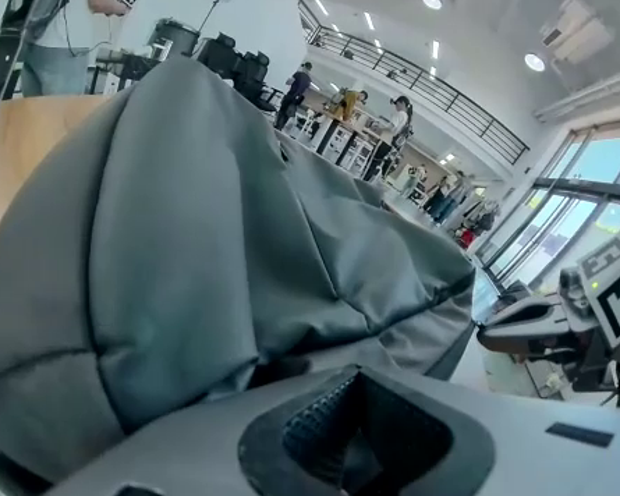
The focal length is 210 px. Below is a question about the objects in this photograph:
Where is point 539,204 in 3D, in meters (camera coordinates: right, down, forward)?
(4.635, -1.033, 2.705)

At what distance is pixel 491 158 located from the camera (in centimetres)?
419.8

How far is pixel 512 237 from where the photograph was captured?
3181 mm

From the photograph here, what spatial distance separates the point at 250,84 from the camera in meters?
2.747

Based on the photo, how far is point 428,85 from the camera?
173.36 inches

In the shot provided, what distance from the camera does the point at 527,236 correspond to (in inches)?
109.23

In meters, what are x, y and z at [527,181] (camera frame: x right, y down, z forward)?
(5.070, -1.743, 3.272)

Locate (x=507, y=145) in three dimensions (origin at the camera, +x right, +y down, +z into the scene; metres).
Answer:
(5.272, -3.028, 3.907)

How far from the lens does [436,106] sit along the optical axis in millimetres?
4467

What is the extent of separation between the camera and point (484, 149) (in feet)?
13.866

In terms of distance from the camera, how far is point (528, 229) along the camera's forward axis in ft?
9.260

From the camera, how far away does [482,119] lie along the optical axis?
404.8 cm
